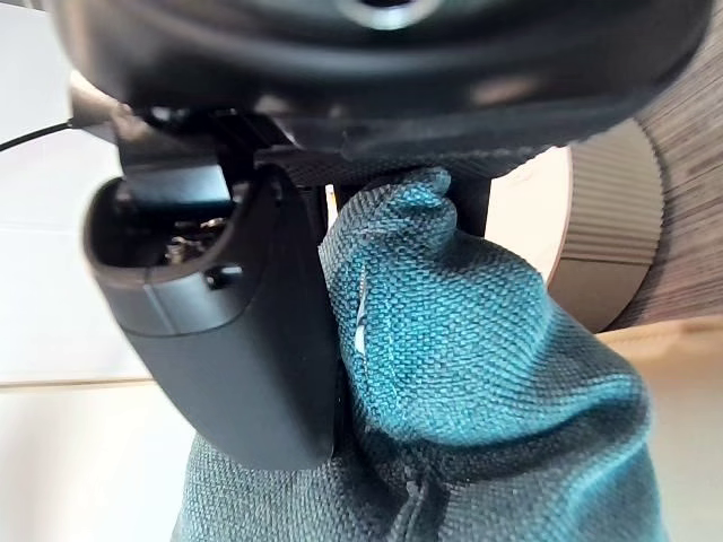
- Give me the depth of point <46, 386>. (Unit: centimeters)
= 72.4
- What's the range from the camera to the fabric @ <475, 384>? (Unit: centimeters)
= 6.8
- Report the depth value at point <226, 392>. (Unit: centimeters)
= 6.1
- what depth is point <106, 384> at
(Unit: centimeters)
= 77.5
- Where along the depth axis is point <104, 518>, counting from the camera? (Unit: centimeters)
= 70.7
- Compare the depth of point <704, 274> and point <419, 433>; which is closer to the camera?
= point <419, 433>
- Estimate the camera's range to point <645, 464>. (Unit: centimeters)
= 7.5
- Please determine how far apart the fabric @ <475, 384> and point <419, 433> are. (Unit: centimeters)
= 1.6
